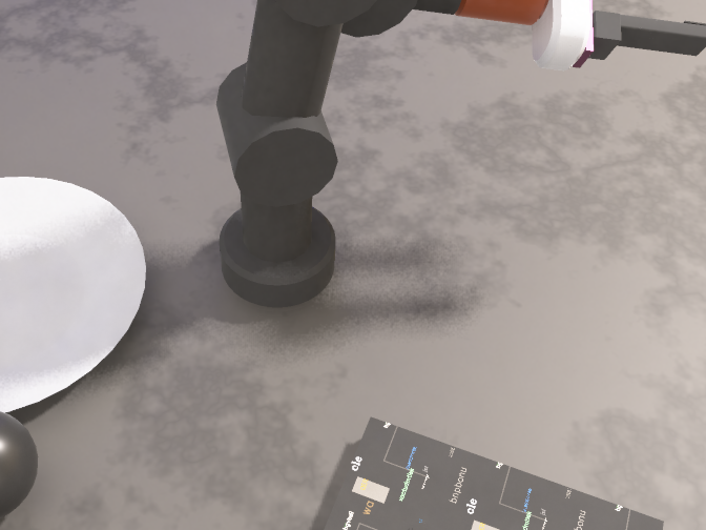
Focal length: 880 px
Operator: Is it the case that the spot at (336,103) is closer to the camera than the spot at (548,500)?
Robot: No
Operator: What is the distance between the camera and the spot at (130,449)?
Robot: Roughly 0.59 metres from the viewpoint.
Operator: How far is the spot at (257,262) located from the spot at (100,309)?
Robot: Straight line: 0.12 metres.
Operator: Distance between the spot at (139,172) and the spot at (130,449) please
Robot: ~0.27 metres
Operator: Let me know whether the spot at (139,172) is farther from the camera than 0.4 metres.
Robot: Yes
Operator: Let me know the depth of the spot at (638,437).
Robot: About 0.62 metres.
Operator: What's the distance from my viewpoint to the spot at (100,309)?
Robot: It's roughly 0.65 metres from the lens.
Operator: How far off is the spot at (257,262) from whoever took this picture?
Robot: Depth: 0.66 metres.
